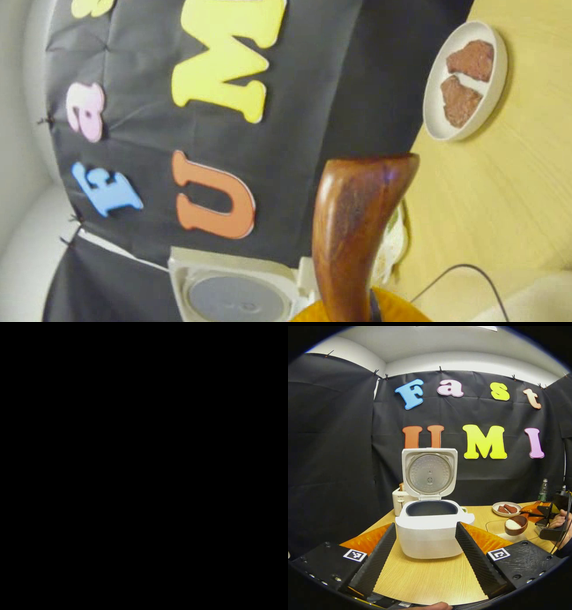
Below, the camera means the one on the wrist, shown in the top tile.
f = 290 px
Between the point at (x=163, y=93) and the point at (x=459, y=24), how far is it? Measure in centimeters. 76.4
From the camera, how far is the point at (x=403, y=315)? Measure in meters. 0.094
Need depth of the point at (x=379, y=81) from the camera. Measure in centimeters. 56.2
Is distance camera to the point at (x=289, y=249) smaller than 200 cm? yes
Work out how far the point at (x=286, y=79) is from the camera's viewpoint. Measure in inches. 24.7
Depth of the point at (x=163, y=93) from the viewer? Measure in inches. 28.9
